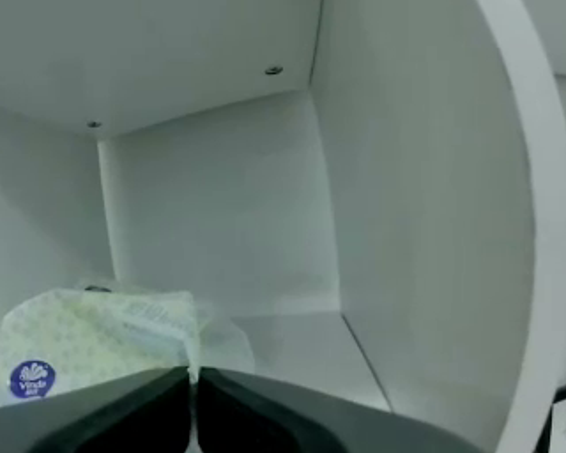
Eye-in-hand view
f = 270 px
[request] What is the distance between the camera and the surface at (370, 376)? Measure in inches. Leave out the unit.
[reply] 6
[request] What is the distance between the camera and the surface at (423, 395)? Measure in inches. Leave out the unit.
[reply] 4
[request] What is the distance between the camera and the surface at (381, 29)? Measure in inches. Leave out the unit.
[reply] 4
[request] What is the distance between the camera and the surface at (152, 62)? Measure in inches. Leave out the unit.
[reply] 6
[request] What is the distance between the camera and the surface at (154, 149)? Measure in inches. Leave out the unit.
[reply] 11
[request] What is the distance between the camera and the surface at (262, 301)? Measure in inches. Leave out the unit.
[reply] 11
